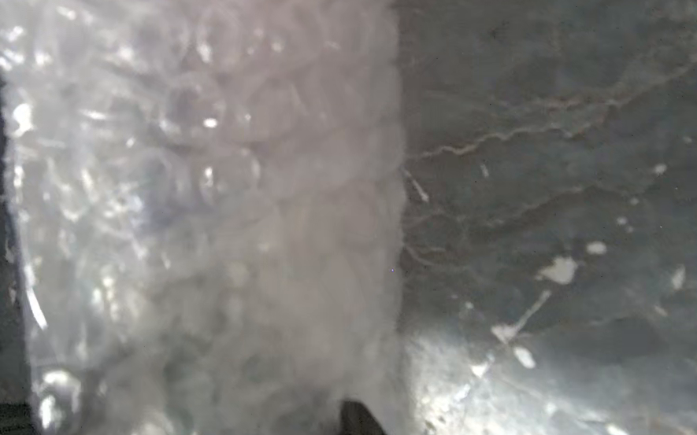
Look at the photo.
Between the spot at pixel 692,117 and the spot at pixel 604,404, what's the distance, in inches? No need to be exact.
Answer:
2 inches.
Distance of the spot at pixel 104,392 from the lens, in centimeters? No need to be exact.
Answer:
8 centimeters.
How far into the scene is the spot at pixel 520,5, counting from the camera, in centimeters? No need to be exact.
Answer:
12 centimeters.
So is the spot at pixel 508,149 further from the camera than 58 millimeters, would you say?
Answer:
Yes.
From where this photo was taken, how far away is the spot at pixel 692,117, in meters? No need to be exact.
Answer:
0.12 meters.
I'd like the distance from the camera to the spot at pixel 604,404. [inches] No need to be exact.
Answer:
5 inches.
